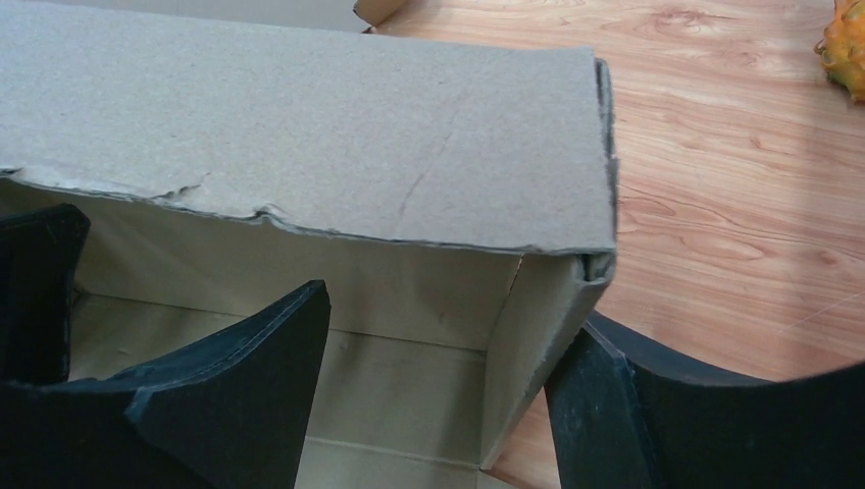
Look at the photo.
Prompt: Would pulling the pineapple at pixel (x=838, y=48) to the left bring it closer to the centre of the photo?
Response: yes

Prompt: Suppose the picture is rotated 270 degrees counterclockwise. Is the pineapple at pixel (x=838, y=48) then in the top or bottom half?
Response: bottom

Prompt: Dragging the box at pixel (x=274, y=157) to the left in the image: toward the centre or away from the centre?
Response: away from the centre

